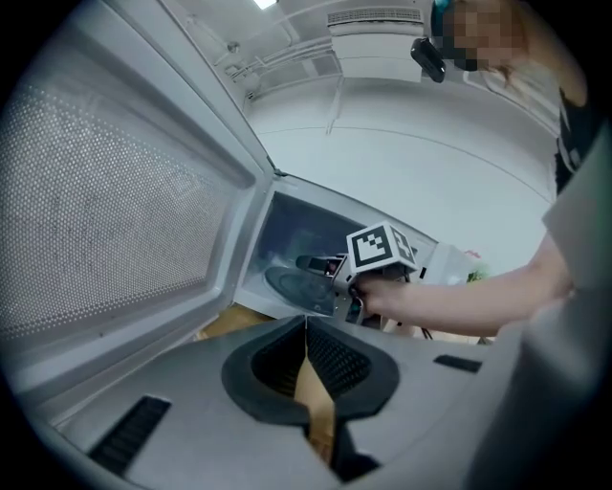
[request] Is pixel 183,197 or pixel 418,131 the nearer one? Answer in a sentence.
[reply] Of pixel 183,197 and pixel 418,131, the camera is closer to pixel 183,197.
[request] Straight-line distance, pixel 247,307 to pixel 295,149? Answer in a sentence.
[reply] Going straight from pixel 247,307 to pixel 295,149 covers 170.4 cm.
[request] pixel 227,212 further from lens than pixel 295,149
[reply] no
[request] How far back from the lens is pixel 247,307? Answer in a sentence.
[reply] Judging by eye, pixel 247,307 is 23.9 cm from the camera.
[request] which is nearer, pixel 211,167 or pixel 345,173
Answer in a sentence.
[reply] Between pixel 211,167 and pixel 345,173, the lens is nearest to pixel 211,167.
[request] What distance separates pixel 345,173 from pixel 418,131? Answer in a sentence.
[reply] The straight-line distance between pixel 345,173 and pixel 418,131 is 86.6 cm.
